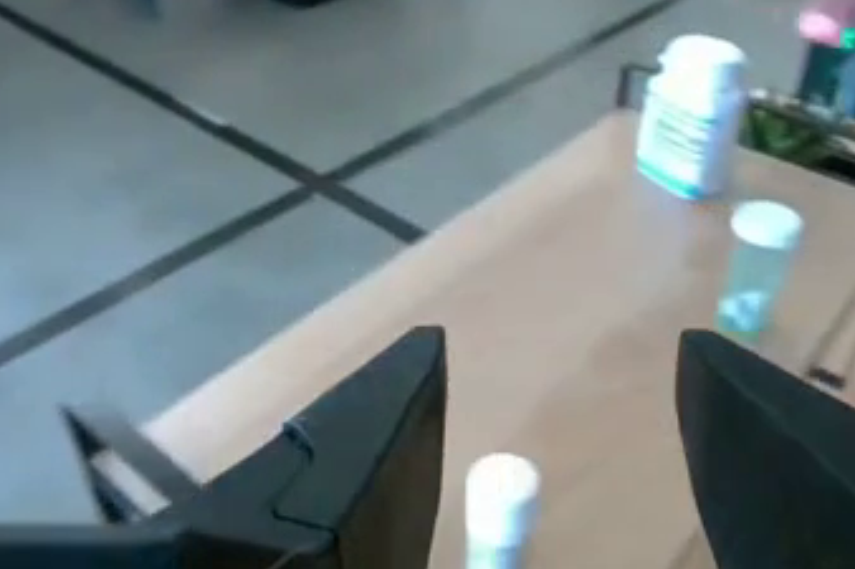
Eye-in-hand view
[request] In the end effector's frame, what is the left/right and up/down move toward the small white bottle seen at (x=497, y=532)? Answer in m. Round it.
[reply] Shift 0.01 m left and 0.10 m down.
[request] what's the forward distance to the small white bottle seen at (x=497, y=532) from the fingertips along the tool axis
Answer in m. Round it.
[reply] I'd say 0.09 m.
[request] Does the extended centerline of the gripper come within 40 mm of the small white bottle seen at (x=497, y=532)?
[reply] No.
